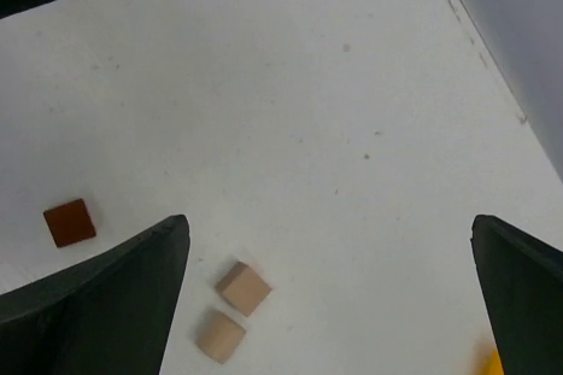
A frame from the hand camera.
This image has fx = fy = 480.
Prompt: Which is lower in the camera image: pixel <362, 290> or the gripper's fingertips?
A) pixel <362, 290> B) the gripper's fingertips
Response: A

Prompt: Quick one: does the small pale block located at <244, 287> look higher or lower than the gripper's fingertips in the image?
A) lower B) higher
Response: A

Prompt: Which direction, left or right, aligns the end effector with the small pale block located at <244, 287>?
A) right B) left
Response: B

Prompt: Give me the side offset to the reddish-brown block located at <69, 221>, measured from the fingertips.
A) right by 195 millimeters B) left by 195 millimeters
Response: B

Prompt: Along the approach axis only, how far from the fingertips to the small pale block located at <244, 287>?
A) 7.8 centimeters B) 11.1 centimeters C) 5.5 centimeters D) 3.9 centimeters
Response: A

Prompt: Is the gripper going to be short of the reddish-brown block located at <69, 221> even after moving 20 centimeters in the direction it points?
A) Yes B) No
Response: B

